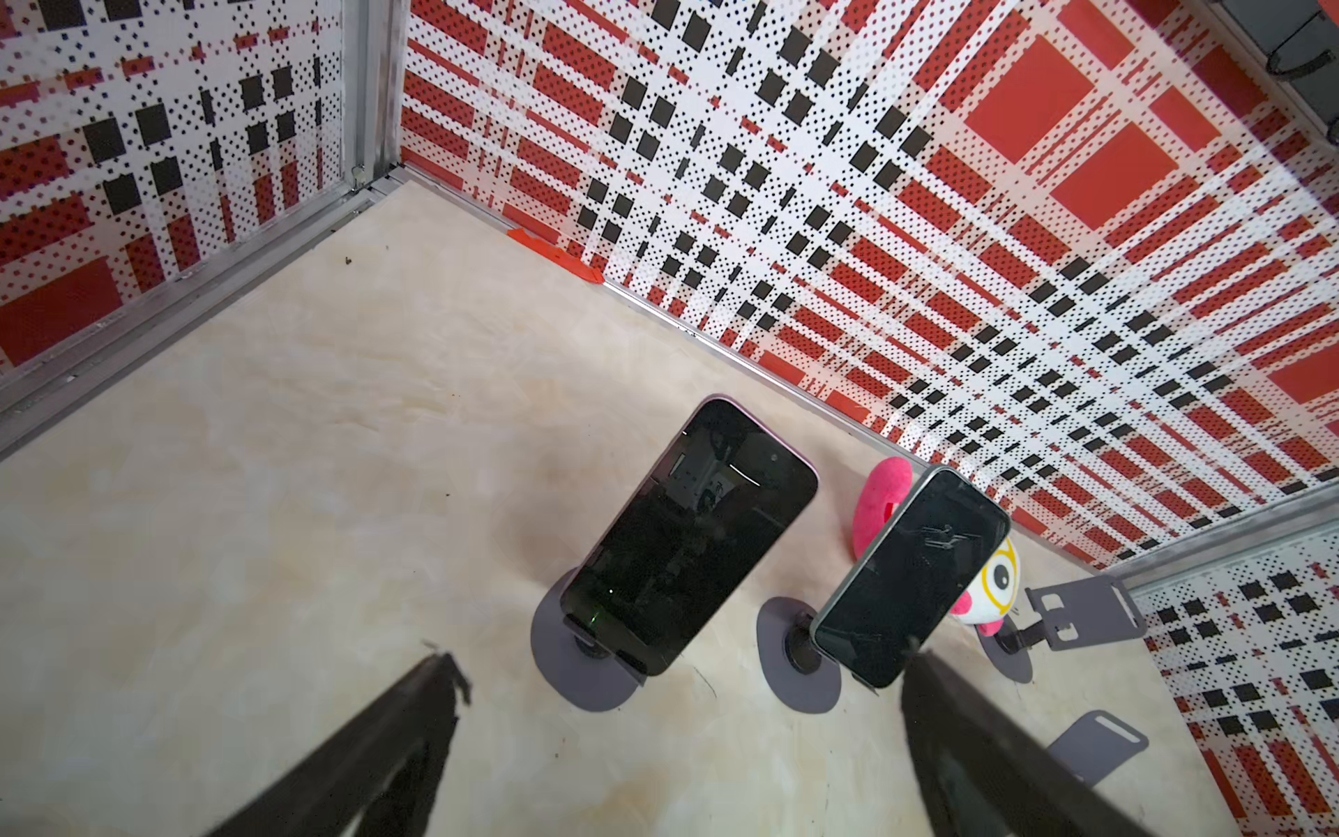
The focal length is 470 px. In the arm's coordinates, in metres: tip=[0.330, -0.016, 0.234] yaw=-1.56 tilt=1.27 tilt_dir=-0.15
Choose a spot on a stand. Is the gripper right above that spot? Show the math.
Stand: pixel (802, 675)
Going straight down, the gripper lands at: (465, 814)
Offset right in the picture ≈ 0.234 m
Offset up in the picture ≈ 0.089 m
Picture right, in the arm's axes = (cos(yaw), sin(yaw)) = (cos(-1.56), sin(-1.56)) = (0.011, -1.000)
Picture up, in the arm's axes = (-sin(yaw), cos(yaw)) = (1.000, 0.011)
Move = offset right × picture right + offset up × picture up = 0.234 × (0.011, -1.000) + 0.089 × (1.000, 0.011) = (0.092, -0.233) m
New position = tip + move = (0.330, -0.016) + (0.092, -0.233) = (0.422, -0.249) m
Length of the move = √(0.092² + (-0.233)²) = 0.251 m
Lined up (within 0.02 m)? 0.251 ≥ 0.02, so no
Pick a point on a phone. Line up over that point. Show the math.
Phone: pixel (727, 486)
Going straight down, the gripper lands at: (465, 814)
Offset right in the picture ≈ 0.065 m
Offset up in the picture ≈ 0.107 m
Picture right, in the arm's axes = (cos(yaw), sin(yaw)) = (cos(-1.56), sin(-1.56)) = (0.011, -1.000)
Picture up, in the arm's axes = (-sin(yaw), cos(yaw)) = (1.000, 0.011)
Move = offset right × picture right + offset up × picture up = 0.065 × (0.011, -1.000) + 0.107 × (1.000, 0.011) = (0.108, -0.064) m
New position = tip + move = (0.330, -0.016) + (0.108, -0.064) = (0.438, -0.080) m
Length of the move = √(0.108² + (-0.064)²) = 0.126 m
Lined up to begin with (within 0.02 m)? 0.126 ≥ 0.02, so no
